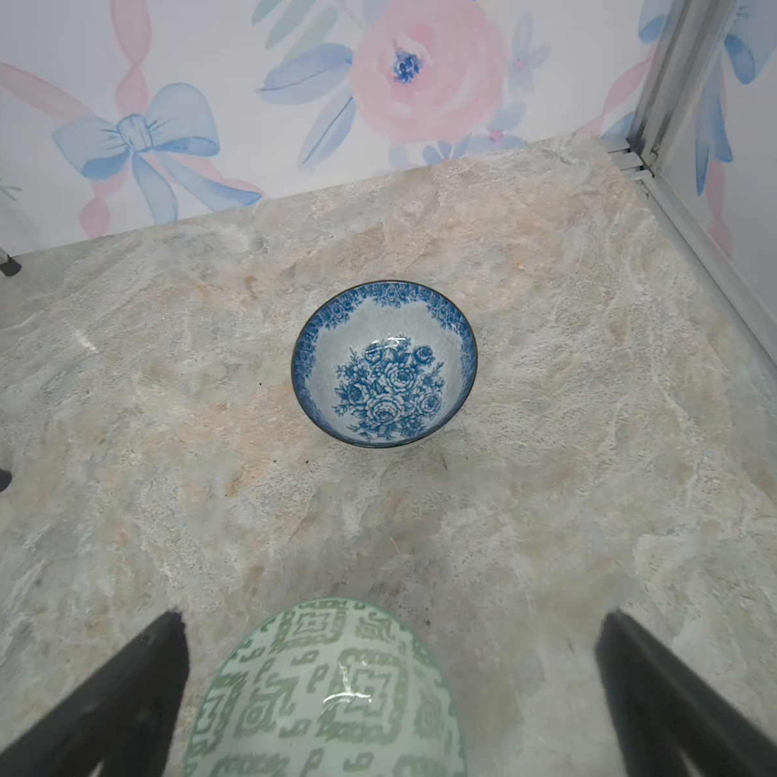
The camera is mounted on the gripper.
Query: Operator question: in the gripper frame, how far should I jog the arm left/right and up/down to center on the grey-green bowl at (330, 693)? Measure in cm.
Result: 3.2 centimeters left, then 15.4 centimeters down
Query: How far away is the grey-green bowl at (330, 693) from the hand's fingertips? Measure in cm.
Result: 17.6 centimeters
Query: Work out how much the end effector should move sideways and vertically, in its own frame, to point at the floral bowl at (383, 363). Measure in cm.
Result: 0.4 centimeters left, then 4.2 centimeters down
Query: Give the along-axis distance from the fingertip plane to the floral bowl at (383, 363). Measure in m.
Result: 0.236 meters
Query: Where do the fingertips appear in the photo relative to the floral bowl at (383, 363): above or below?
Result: below
